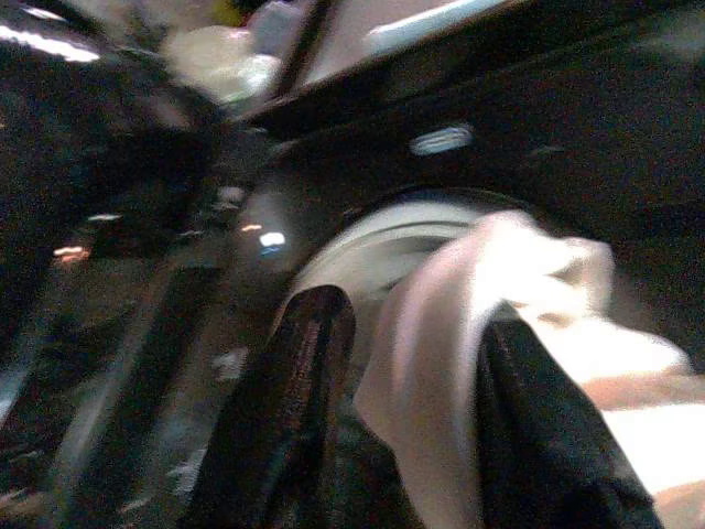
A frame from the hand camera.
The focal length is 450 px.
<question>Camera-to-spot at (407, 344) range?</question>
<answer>Approx. 0.085 metres.</answer>
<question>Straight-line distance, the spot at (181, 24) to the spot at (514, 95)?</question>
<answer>Approx. 0.829 metres.</answer>
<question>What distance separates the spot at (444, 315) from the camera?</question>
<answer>Approx. 0.079 metres.</answer>
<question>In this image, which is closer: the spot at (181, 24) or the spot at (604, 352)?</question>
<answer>The spot at (604, 352).</answer>
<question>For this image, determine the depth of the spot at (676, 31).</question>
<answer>Approx. 0.228 metres.</answer>
